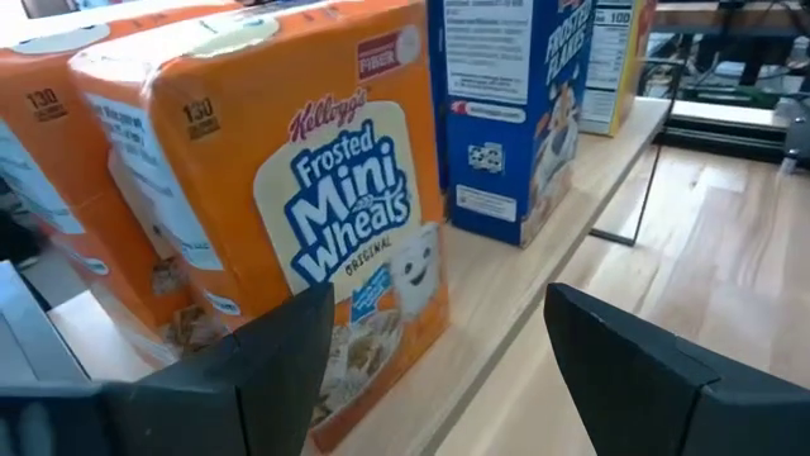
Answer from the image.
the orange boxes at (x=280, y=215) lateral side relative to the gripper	Left
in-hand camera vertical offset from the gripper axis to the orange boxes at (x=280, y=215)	3cm up
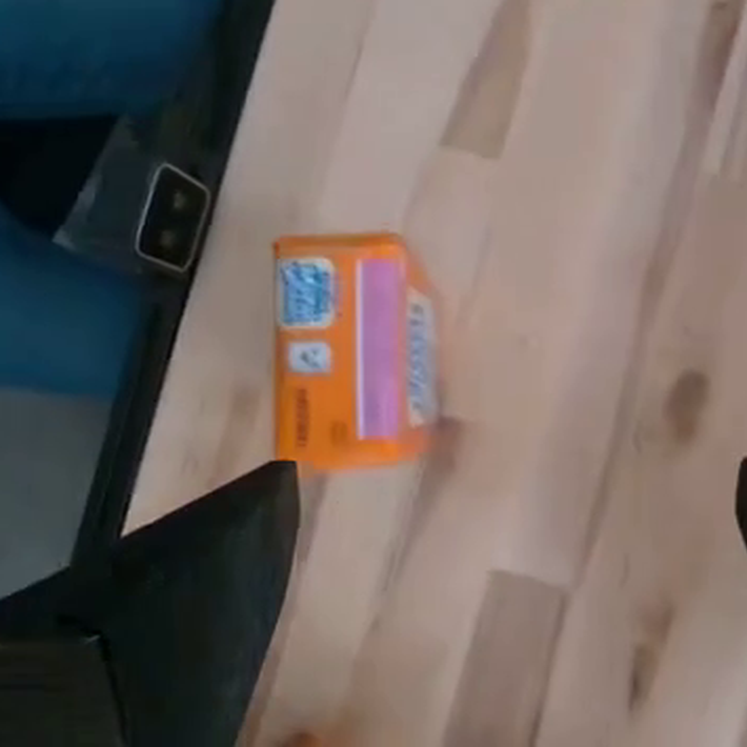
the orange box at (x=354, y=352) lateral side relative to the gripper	Left
